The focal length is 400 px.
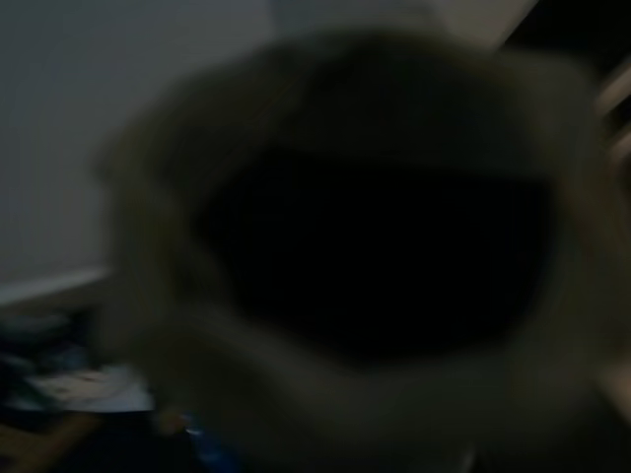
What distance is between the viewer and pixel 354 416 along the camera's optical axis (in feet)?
0.22

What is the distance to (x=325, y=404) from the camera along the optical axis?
67 mm

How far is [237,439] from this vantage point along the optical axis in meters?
0.08

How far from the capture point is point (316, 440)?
0.07m

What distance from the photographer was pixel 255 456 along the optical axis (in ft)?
0.24

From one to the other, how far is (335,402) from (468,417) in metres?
0.03

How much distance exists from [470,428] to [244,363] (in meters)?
0.04

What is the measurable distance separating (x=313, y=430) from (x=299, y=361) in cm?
1.2

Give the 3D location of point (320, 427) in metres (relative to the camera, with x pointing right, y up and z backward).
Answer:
(0.002, -0.032, -0.067)

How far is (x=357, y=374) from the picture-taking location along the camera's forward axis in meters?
0.07

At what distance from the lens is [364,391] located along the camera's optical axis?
6.7 cm

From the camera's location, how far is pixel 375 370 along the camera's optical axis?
0.07 meters

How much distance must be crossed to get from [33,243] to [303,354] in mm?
552

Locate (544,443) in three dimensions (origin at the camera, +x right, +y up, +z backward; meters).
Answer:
(0.055, -0.049, -0.093)

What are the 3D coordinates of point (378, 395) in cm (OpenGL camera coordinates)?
(1.1, -2.7, -6.6)

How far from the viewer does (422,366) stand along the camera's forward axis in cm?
7.0
